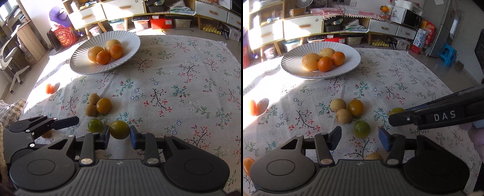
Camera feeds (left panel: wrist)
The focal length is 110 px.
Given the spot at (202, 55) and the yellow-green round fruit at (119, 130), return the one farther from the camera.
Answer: the spot at (202, 55)
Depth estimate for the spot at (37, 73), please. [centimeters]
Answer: 111.4 centimetres
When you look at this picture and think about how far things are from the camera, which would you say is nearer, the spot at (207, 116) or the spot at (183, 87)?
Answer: the spot at (207, 116)
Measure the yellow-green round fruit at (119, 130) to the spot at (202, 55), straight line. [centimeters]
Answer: 30.2 centimetres
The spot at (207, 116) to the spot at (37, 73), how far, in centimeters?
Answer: 159.1 centimetres
